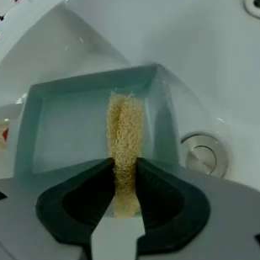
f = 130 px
Looking through the camera, the scrubber at (125, 127) is about 0.103 m away.
The depth of pixel (232, 54) is 0.074 m.
Ranking pixel (16, 114) and the round metal drain at (202, 154) by depth, the farther comes out as pixel (16, 114).
Between pixel (190, 100) and pixel (39, 117), the one more in the foreground is pixel (190, 100).
